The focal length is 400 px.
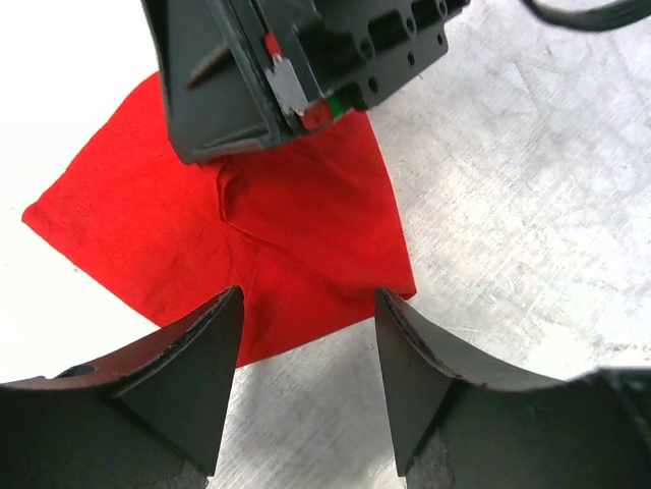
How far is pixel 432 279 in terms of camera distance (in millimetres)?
184

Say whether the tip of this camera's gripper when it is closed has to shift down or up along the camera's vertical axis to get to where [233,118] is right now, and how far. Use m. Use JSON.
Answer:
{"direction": "up", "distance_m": 0.055}

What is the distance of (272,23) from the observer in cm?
6.7

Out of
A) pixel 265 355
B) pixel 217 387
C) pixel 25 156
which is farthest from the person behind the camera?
pixel 25 156

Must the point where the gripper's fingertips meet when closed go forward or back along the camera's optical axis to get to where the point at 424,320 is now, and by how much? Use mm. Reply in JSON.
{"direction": "back", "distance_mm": 42}

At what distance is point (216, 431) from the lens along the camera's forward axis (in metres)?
0.113

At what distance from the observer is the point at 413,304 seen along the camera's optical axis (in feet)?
0.595

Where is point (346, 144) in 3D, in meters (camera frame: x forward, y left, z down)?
(0.195, -0.011, -0.051)

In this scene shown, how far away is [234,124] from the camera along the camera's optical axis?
0.117 m

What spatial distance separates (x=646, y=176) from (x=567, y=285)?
0.073 m

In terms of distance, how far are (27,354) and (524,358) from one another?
219mm

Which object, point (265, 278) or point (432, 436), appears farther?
point (265, 278)

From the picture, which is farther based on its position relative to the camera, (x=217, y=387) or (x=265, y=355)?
(x=265, y=355)

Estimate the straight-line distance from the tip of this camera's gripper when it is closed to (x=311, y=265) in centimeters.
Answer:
3.4

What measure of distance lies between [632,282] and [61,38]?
12.33 inches

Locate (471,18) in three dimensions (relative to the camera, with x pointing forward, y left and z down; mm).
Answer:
(218, -81, -126)

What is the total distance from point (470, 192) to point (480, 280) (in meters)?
0.043

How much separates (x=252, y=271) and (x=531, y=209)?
0.137 meters

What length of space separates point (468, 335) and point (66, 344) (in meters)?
0.178

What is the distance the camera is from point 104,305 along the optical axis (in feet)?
0.587

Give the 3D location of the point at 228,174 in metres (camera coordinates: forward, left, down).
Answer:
(0.188, 0.045, -0.035)

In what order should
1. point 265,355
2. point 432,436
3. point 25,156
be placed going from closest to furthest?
1. point 432,436
2. point 265,355
3. point 25,156

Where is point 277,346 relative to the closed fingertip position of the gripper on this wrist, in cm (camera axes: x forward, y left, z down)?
(2.6, 1.5, 2.6)

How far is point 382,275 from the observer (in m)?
0.182

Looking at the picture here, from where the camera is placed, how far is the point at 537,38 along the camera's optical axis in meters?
0.216

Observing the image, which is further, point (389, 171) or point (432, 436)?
point (389, 171)

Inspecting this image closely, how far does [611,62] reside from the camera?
0.212 meters
